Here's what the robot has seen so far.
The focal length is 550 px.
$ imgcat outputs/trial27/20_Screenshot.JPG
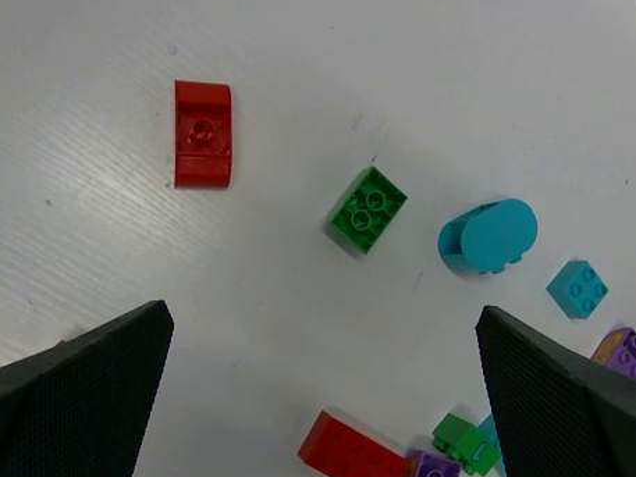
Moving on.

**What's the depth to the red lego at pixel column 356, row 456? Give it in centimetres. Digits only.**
33.0

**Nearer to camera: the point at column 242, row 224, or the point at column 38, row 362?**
point at column 38, row 362

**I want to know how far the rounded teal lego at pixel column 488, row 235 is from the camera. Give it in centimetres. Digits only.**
35.0

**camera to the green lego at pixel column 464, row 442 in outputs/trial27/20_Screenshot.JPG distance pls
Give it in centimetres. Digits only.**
34.1

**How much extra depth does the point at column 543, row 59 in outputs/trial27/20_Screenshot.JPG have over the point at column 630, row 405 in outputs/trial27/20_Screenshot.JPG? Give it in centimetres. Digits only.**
32.9

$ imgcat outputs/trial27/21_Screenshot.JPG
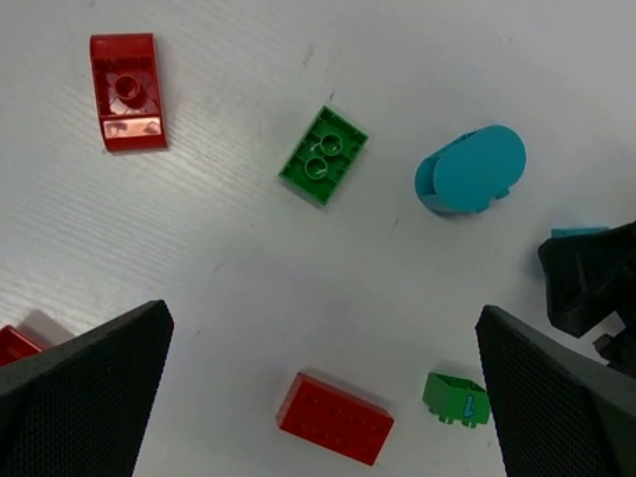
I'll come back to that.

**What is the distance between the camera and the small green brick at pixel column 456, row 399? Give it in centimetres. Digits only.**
31.8

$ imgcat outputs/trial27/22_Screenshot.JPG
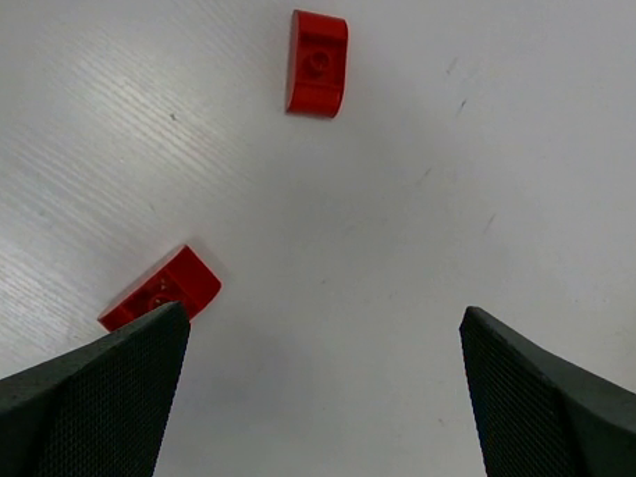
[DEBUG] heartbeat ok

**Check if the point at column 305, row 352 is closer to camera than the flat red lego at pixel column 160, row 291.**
no

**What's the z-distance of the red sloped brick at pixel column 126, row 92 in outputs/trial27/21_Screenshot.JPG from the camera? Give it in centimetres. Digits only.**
29.2

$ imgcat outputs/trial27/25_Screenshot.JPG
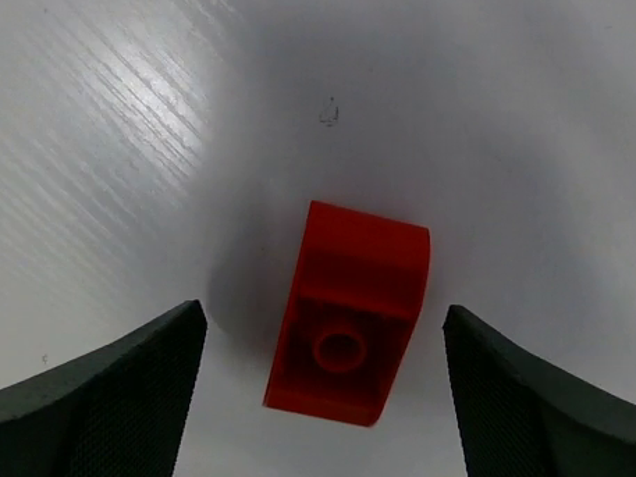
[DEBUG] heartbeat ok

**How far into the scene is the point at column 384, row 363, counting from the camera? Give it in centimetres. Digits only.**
14.0

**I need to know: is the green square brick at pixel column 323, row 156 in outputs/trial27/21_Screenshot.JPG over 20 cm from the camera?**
yes

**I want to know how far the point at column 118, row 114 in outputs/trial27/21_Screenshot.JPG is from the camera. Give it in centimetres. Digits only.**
29.0

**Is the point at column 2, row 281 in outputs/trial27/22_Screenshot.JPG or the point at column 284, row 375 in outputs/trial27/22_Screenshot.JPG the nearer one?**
point at column 2, row 281 in outputs/trial27/22_Screenshot.JPG

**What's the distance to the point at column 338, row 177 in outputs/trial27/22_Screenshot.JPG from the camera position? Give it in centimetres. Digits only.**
35.9

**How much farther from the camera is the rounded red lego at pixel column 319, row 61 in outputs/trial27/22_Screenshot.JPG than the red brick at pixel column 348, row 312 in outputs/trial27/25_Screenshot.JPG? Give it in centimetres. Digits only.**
19.8

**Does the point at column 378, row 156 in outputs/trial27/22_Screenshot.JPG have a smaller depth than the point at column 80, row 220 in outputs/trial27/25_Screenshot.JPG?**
no

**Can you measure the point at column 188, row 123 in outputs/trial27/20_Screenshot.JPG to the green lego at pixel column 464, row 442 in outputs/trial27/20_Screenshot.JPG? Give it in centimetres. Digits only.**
25.9

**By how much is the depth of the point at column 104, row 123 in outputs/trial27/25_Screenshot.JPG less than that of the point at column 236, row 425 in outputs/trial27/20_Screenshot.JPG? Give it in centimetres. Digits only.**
19.1

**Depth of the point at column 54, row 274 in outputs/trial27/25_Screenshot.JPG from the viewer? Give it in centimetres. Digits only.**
15.6

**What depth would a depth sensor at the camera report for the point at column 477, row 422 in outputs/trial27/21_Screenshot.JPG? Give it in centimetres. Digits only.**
32.0

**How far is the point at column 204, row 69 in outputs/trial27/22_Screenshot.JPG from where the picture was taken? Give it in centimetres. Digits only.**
32.9

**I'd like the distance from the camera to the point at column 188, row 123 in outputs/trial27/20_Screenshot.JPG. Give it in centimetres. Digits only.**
31.5

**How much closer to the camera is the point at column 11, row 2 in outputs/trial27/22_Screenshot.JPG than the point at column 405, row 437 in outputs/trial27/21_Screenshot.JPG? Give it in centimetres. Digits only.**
4.6

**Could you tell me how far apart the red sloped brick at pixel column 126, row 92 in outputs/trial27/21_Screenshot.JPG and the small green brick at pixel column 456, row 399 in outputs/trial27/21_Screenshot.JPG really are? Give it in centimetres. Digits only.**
25.3

